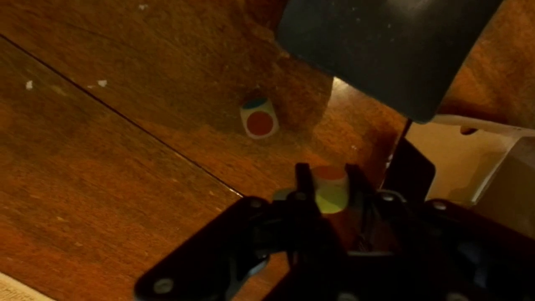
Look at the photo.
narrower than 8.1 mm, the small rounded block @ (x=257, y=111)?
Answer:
no
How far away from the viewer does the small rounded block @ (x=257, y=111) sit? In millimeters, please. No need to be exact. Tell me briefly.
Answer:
About 172 mm from the camera.
